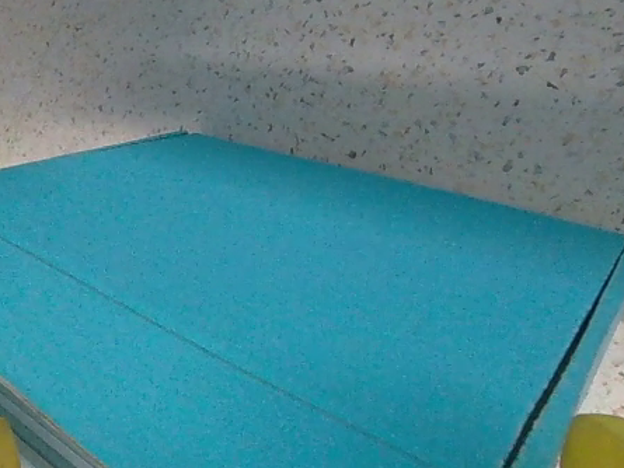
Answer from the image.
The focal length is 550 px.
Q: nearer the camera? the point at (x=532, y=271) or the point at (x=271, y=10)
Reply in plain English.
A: Pretty sure it's the point at (x=532, y=271).
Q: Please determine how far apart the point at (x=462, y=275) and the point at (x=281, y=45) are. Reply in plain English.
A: That's roughly 16.1 centimeters.
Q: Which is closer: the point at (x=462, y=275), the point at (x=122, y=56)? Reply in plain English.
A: The point at (x=462, y=275) is the nearer one.
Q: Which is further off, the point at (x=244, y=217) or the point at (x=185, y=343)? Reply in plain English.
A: The farther one is the point at (x=244, y=217).
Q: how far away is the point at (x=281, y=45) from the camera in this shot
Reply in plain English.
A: Maybe 25.5 centimeters.
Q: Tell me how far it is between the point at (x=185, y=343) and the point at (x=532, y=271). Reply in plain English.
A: Just about 9.0 centimeters.
